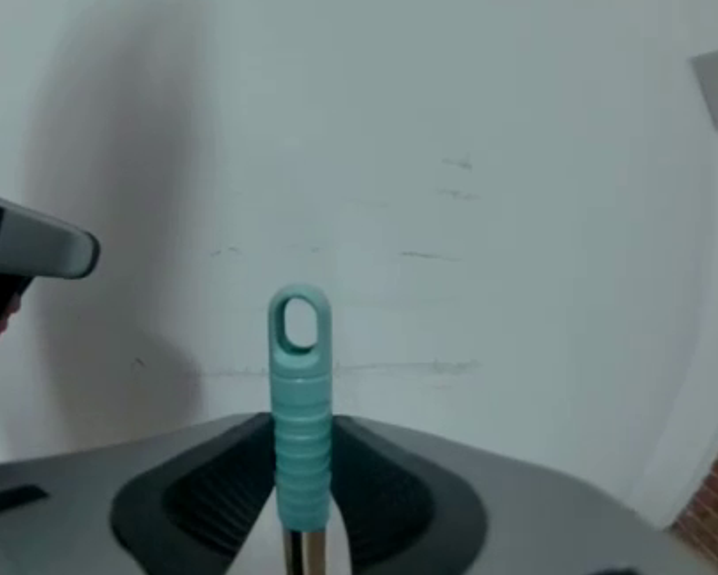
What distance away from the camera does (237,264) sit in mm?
217

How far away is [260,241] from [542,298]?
0.314m

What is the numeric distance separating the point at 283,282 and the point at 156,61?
10.18 inches

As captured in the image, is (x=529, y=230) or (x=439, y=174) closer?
(x=439, y=174)

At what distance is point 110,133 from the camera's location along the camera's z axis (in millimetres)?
165

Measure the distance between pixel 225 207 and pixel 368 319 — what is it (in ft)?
0.543

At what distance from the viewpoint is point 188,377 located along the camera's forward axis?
22.3 centimetres

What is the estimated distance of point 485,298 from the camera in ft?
0.905

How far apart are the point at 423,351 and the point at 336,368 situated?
8.9cm

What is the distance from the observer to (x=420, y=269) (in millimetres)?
254

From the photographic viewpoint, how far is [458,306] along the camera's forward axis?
10.65 inches

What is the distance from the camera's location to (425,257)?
0.832ft

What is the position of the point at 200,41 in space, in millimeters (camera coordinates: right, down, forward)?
(-140, -239, 168)

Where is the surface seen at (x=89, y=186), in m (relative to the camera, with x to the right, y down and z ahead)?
(-0.259, -0.100, 0.169)

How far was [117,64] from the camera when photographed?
0.149 m

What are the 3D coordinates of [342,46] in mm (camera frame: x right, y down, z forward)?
(-6, -227, 201)

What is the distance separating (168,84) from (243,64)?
0.075m

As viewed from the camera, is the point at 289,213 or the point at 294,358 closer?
the point at 294,358

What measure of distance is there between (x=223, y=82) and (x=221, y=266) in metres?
0.173

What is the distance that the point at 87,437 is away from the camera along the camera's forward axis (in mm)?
204

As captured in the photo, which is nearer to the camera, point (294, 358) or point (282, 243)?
point (294, 358)
